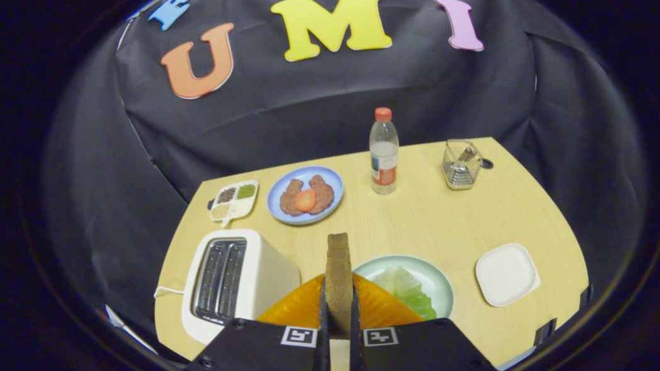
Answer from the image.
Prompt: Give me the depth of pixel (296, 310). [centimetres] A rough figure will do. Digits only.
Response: 9

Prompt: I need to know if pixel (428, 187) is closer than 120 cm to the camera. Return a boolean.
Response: True

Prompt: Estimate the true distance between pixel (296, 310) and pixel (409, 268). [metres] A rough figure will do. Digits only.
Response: 0.30

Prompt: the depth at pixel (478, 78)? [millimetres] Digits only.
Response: 531

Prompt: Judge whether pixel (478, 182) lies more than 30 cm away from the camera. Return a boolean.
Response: True

